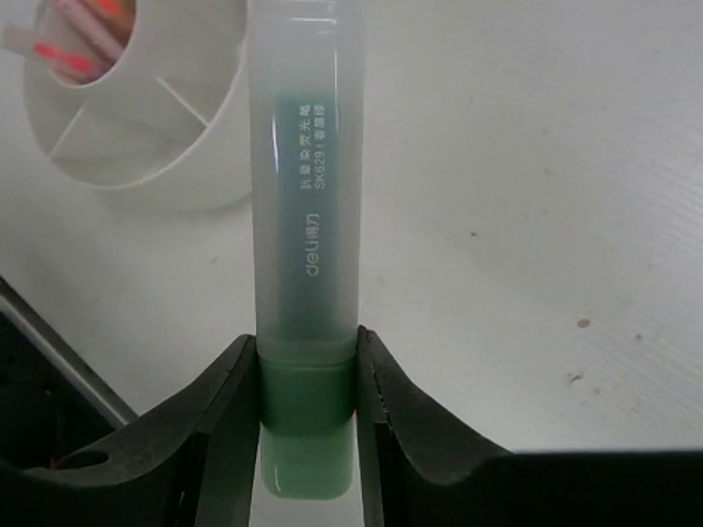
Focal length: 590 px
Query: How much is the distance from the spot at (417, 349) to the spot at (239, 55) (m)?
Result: That's roughly 0.188 meters.
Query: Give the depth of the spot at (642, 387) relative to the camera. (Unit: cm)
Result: 27.7 centimeters from the camera.
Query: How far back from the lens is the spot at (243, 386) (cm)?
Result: Somewhere near 11.1 centimeters.
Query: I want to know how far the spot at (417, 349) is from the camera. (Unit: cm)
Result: 31.7 centimeters, roughly.
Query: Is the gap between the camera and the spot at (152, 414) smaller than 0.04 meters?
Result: No
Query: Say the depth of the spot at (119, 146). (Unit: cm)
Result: About 31.9 centimeters.
